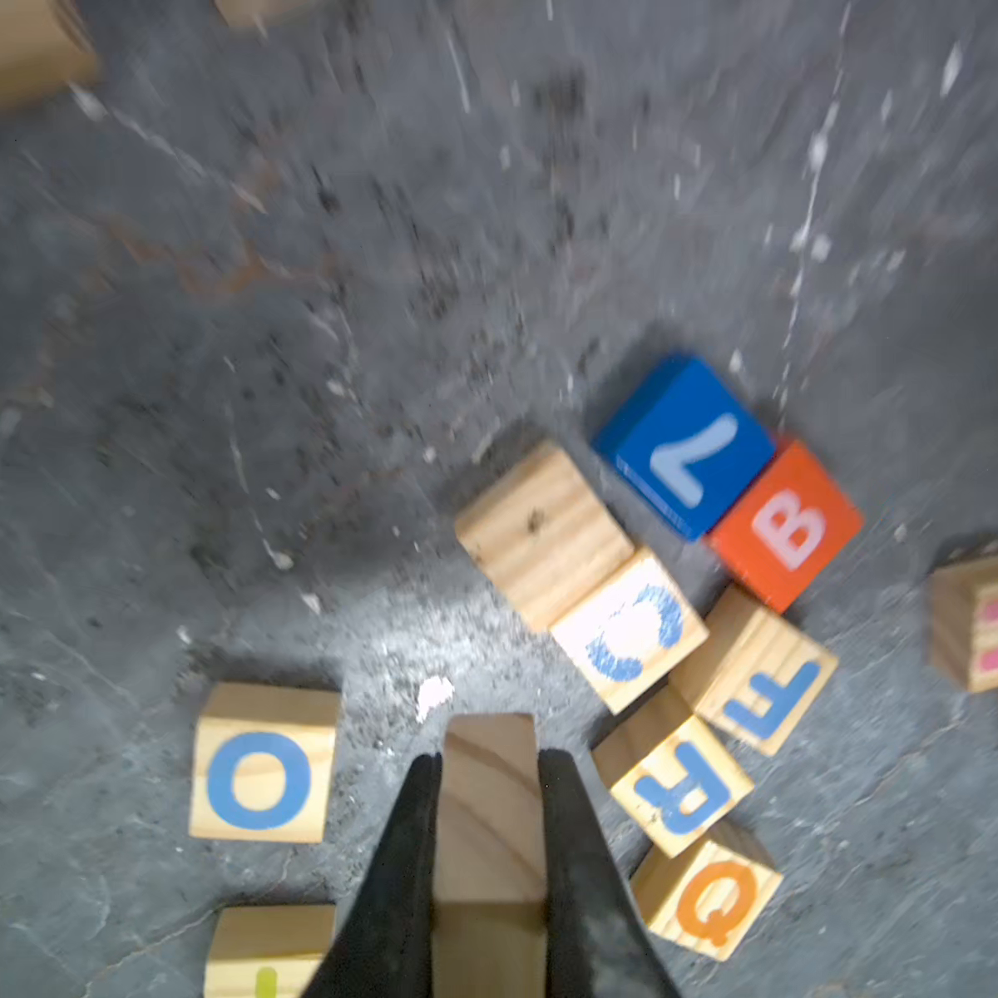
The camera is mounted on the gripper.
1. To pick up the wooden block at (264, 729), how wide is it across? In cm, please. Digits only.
3.0
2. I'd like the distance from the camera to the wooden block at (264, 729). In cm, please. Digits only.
12.4
